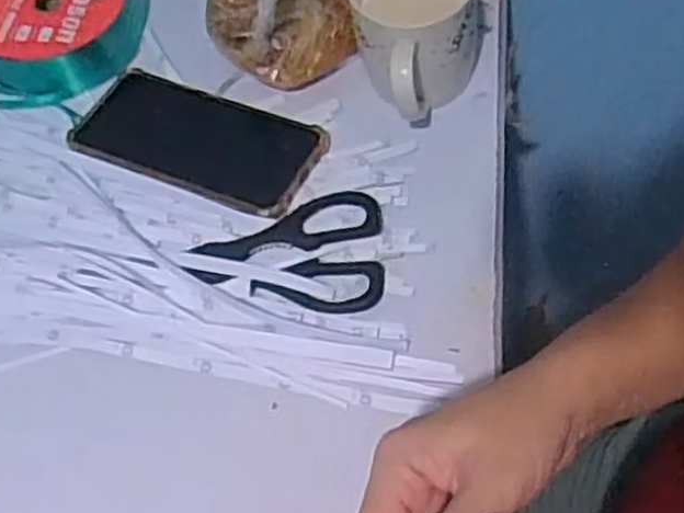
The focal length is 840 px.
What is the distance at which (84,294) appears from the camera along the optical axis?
551mm

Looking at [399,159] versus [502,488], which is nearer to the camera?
[502,488]

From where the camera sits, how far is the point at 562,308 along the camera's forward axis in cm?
112.0

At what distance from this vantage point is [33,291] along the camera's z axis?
560 millimetres

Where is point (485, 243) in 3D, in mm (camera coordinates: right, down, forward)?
(93, -8, 539)

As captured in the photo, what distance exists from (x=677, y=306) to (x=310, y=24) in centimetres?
33.8

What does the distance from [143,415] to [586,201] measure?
616 millimetres

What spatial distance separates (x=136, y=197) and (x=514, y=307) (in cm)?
66.4

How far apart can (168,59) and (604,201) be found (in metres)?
0.53

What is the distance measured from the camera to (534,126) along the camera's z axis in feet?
2.77

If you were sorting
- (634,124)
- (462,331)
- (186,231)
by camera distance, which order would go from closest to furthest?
(462,331) < (186,231) < (634,124)

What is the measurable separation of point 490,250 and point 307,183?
13.3cm

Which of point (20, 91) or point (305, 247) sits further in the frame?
point (20, 91)

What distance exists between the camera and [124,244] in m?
0.56

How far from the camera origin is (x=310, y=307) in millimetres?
525

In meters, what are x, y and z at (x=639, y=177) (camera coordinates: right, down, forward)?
(0.329, -0.088, 0.904)

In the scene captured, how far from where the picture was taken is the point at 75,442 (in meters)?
0.52

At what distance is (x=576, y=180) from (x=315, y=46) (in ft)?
1.41

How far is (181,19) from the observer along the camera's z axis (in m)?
0.69

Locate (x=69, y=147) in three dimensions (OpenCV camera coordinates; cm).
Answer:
(-18.6, -7.5, 61.1)

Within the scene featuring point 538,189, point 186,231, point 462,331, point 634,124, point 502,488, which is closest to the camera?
point 502,488

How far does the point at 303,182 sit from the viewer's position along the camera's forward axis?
0.58 meters
